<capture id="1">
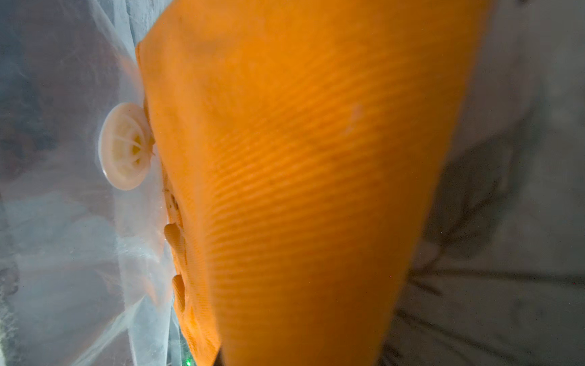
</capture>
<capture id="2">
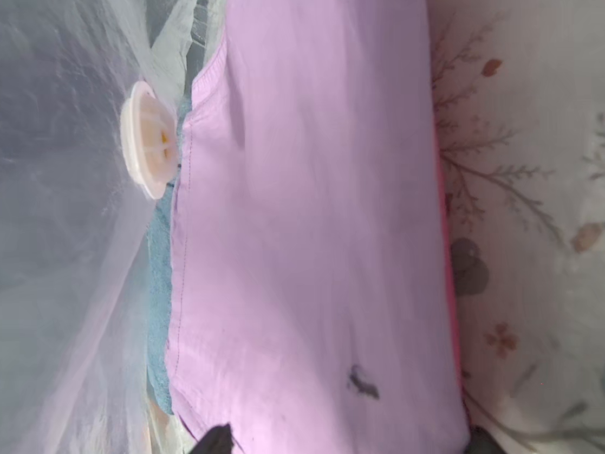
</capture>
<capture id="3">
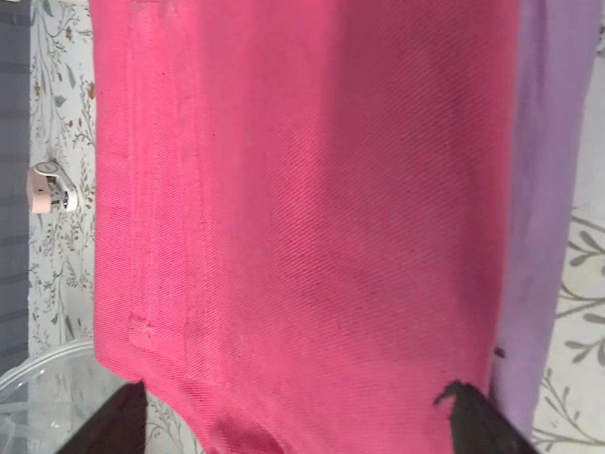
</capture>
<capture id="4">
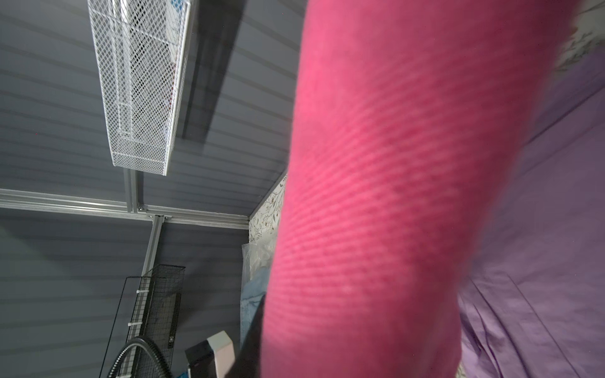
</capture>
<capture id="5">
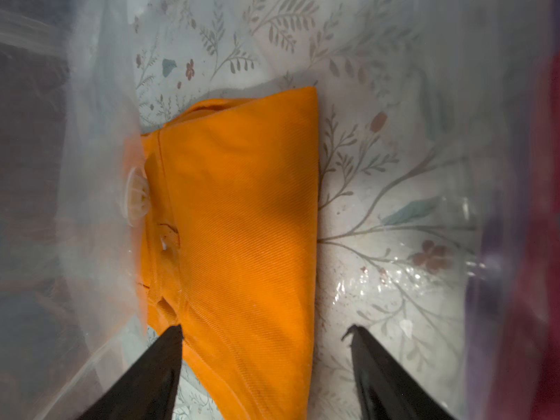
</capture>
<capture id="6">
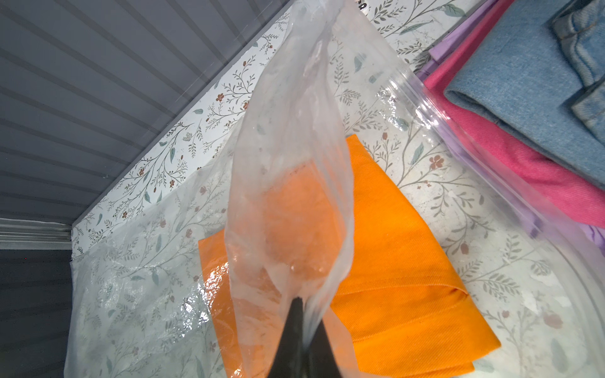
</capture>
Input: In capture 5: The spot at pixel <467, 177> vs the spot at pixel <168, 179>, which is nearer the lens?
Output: The spot at pixel <467, 177>.
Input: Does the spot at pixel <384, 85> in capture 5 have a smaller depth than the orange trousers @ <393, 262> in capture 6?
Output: Yes.
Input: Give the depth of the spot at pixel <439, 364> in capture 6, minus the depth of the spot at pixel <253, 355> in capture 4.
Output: 0.120 m.
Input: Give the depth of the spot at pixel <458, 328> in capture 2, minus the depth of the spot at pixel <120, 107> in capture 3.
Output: -0.132 m.
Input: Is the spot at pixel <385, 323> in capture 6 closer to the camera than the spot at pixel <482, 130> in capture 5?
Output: No.
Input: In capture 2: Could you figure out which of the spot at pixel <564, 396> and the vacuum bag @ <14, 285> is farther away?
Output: The vacuum bag @ <14, 285>.
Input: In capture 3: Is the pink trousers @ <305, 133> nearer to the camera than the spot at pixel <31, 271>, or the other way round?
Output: The pink trousers @ <305, 133>.
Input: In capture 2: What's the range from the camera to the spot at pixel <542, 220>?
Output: 0.092 m.
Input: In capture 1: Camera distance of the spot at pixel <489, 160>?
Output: 0.045 m.
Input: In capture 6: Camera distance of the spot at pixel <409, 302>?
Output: 0.200 m.
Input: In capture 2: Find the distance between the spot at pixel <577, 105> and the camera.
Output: 0.085 m.
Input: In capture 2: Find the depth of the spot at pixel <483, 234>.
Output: 0.110 m.
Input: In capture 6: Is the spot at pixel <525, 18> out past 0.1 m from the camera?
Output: Yes.
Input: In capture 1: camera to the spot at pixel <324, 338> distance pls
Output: 0.061 m.
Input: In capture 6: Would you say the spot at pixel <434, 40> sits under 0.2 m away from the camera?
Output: No.
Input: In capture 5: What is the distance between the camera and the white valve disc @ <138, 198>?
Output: 0.212 m.
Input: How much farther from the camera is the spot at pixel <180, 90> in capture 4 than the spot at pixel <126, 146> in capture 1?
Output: 0.227 m.
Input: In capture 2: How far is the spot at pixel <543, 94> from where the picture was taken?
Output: 0.094 m.
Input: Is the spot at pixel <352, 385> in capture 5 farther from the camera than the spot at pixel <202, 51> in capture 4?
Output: No.
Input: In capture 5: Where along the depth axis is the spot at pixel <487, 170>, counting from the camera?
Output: 0.100 m.
